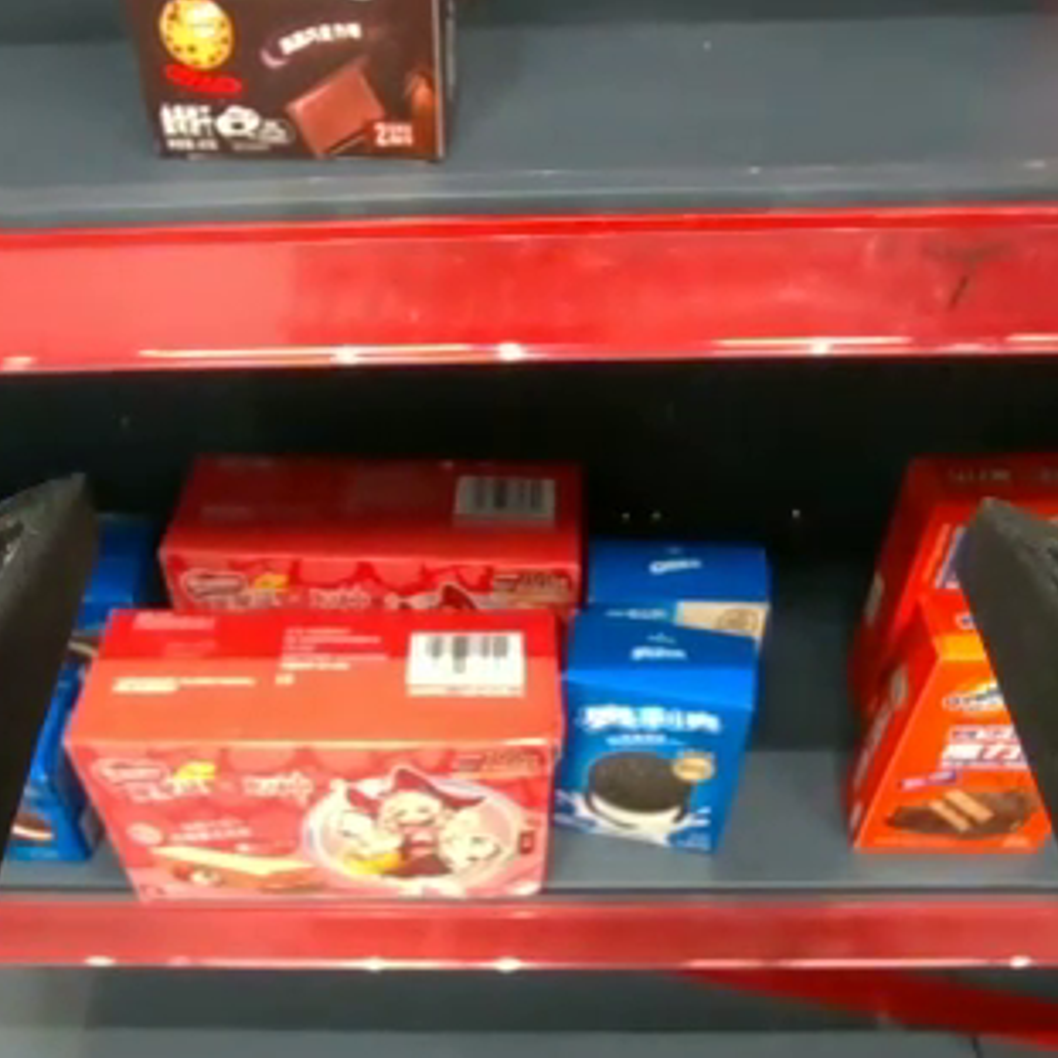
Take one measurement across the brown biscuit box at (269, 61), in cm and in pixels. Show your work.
Physical span ≈ 9.3 cm
Edge pixels: (141, 61), (450, 61)
Apparent span = 450 - 141 = 309 px
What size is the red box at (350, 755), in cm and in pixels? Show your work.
Physical span ≈ 23.8 cm
Edge pixels: (73, 755), (556, 755)
Apparent span = 556 - 73 = 483 px
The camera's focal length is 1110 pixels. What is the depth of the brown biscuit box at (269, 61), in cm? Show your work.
Depth = focal length * physical span / apparent span = 1110 * 9.3 / 309 = 33.4 cm
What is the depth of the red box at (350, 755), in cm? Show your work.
Depth = focal length * physical span / apparent span = 1110 * 23.8 / 483 = 54.7 cm
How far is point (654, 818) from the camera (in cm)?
63.7
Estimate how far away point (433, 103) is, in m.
0.327
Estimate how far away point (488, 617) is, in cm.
58.1
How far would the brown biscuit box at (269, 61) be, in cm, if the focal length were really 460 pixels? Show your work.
Depth = focal length * physical span / apparent span = 460 * 9.3 / 309 = 13.8 cm
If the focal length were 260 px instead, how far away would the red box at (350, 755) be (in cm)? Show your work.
Depth = focal length * physical span / apparent span = 260 * 23.8 / 483 = 12.8 cm
